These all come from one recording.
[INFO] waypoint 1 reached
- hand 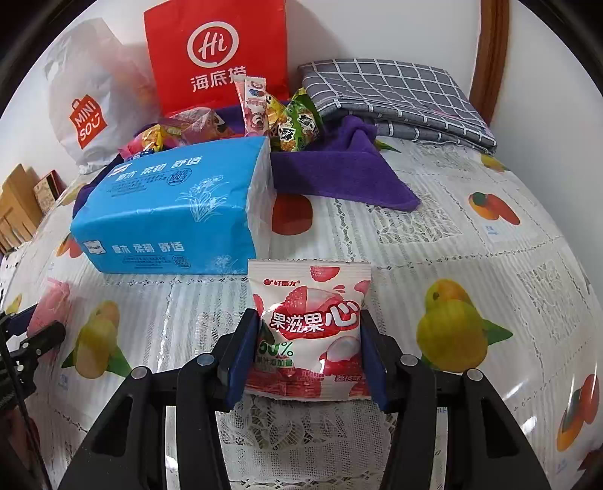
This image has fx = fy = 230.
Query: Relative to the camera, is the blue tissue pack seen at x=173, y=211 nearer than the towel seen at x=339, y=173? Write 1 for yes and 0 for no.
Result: 1
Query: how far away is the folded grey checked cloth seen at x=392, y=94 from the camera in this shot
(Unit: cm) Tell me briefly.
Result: Around 28.8 centimeters.
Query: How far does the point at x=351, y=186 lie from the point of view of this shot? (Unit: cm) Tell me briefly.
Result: Somewhere near 18.2 centimeters.
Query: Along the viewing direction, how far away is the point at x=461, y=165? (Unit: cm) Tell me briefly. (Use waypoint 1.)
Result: Approximately 24.8 centimeters.
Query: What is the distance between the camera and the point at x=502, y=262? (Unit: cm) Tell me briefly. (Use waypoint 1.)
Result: Its depth is about 14.4 centimeters.
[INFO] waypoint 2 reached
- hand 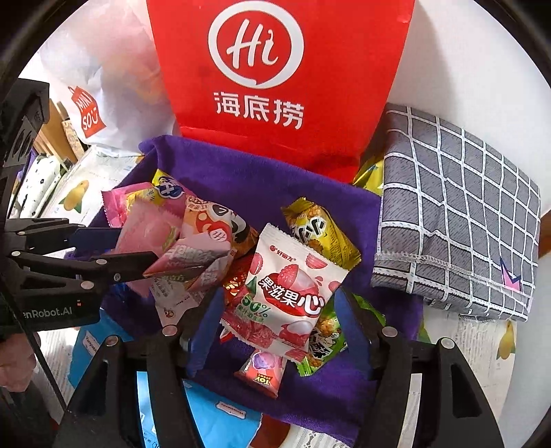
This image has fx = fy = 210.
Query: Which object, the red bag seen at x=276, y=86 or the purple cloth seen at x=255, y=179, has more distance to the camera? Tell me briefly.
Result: The purple cloth, it's more distant.
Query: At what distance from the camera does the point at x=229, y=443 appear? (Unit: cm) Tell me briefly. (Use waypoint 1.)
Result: Maybe 7.8 centimeters.
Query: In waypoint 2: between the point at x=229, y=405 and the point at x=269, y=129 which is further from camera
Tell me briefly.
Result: Looks like the point at x=269, y=129.
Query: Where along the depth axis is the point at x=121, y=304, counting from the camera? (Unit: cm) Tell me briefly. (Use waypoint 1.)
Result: Estimated at 12.6 centimeters.
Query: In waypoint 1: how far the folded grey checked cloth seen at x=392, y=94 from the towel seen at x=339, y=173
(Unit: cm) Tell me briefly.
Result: About 25.0 centimeters, straight-line.
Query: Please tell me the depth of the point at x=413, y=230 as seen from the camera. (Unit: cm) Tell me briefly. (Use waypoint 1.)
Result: Depth: 16.7 centimeters.
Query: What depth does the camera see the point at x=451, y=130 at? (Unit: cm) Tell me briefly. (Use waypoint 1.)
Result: Looks like 26.2 centimeters.
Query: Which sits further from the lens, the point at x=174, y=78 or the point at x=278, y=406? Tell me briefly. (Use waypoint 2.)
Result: The farther one is the point at x=174, y=78.
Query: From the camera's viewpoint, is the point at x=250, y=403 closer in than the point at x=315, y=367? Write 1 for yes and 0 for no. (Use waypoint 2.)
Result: 1
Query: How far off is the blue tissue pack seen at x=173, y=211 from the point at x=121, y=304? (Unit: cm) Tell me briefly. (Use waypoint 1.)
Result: ~9.1 centimeters
